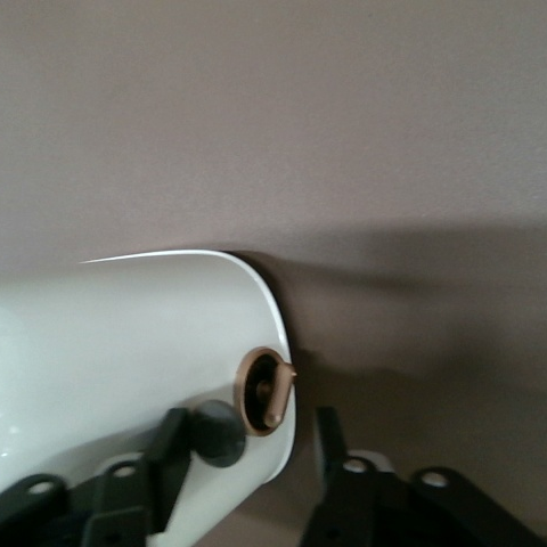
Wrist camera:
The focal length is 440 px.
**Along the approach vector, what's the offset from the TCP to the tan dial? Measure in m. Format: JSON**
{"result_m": 0.041}

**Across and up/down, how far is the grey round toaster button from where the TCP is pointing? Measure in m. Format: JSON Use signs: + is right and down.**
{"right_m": -0.012, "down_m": 0.002}

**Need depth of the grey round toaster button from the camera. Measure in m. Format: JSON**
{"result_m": 0.153}

